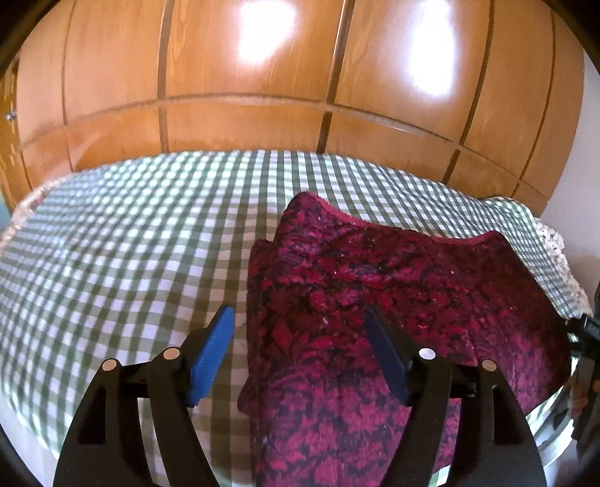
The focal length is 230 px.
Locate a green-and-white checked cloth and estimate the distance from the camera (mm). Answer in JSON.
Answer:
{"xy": [131, 244], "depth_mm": 256}

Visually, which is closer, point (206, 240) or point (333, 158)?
point (206, 240)

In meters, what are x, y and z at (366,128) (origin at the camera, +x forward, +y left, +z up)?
(0.488, -0.167, 0.297)

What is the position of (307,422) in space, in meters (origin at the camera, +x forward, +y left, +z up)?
(0.091, -0.005, -0.085)

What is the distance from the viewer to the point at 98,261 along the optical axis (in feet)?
0.731

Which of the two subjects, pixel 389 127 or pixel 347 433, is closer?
pixel 347 433

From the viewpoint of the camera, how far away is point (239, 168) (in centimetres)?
42.6

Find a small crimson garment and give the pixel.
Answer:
(394, 285)

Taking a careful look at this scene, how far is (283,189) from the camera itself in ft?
1.271

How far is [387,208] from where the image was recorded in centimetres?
40.6

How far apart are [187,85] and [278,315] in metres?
0.531

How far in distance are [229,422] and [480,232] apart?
0.601 metres

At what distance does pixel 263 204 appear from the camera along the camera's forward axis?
0.350 meters

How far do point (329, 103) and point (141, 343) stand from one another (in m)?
0.551

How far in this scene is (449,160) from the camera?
0.539 m

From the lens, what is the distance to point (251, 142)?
0.501 meters

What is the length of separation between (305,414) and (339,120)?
0.551m

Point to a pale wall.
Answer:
(578, 225)

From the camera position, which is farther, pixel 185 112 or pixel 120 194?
pixel 185 112

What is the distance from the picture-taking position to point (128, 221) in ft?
0.937
